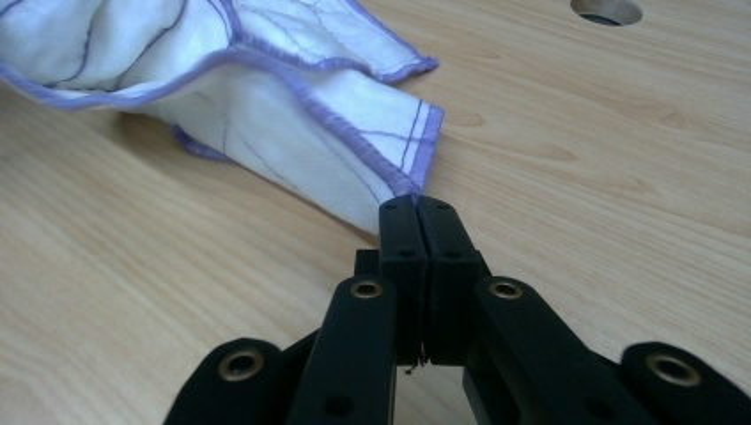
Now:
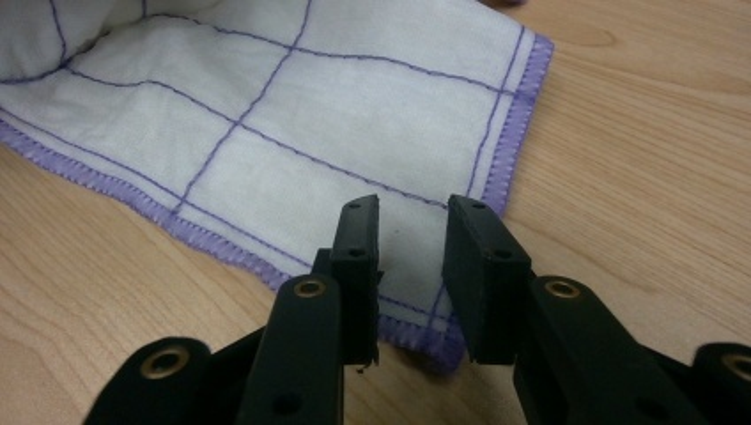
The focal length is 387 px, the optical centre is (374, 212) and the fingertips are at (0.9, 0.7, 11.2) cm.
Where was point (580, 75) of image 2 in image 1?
[455, 147]
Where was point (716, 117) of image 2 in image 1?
[546, 177]
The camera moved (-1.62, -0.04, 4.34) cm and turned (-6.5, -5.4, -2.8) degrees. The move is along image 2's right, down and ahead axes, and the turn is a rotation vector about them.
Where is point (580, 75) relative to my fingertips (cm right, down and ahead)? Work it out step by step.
Match in image 1: (455, 147)
Lens distortion: small
Corrected for the turn = (455, 147) rotated by (6.5, 5.4, 2.8) degrees = (501, 104)
Disparity in x = 501 - 580 = -79 px
Pixels from centre = 501 - 374 = 127 px
Depth = (focal length * move right - pixels from centre * move ahead) / disparity = (387 * (-1.62) - 127 * 4.34) / (-79) = (-626.94 - 551.18) / (-79) = -1178.12 / (-79) = 14.9 cm
Right of the camera = (x - centre x) * depth / focal length = (580 - 374) * 14.9 / 387 = 7.9 cm
Down from the camera = (y - centre y) * depth / focal length = (75 - 212) * 14.9 / 387 = -5.3 cm
From the fingertips = (right, down, depth) - fingertips = (7.9, -5.3, 14.9) - (0.9, 0.7, 11.2) = (7.0, -6.0, 3.7) cm
Is that point where the fingertips would close? no
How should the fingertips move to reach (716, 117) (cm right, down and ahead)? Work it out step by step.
Match in image 1: (546, 177)
Lens distortion: small
Corrected for the turn = (546, 177) rotated by (6.5, 5.4, 2.8) degrees = (598, 139)
Disparity in x = 598 - 716 = -118 px
Pixels from centre = 598 - 374 = 224 px
Depth = (focal length * move right - pixels from centre * move ahead) / disparity = (387 * (-1.62) - 224 * 4.34) / (-118) = (-626.94 - 972.16) / (-118) = -1599.1 / (-118) = 13.6 cm
Right of the camera = (x - centre x) * depth / focal length = (716 - 374) * 13.6 / 387 = 12.0 cm
Down from the camera = (y - centre y) * depth / focal length = (117 - 212) * 13.6 / 387 = -3.3 cm
From the fingertips = (right, down, depth) - fingertips = (12.0, -3.3, 13.6) - (0.9, 0.7, 11.2) = (11.1, -4.0, 2.4) cm
Is that point where the fingertips would close? no
